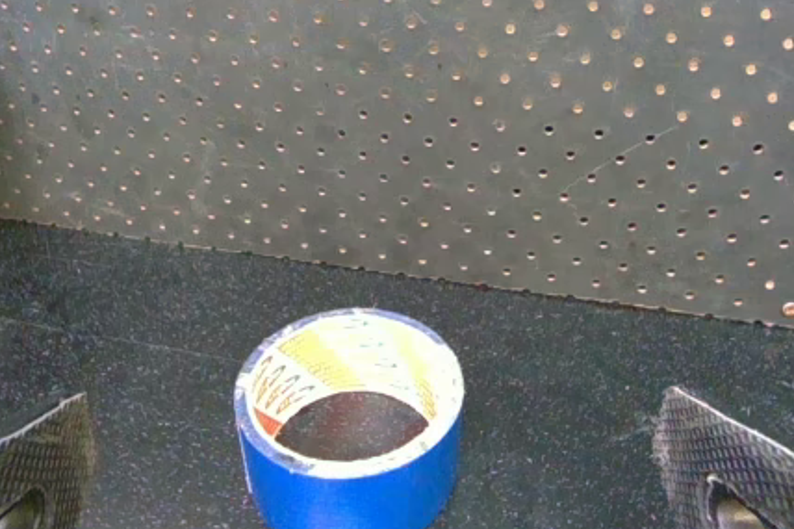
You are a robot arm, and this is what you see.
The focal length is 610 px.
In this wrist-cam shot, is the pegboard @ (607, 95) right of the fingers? Yes
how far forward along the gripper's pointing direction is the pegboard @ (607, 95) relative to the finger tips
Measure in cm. 23.0
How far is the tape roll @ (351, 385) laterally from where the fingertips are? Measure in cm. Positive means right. -1.5
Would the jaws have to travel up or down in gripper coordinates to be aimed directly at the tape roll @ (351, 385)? down
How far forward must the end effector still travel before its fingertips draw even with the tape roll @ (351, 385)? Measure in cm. 14.9
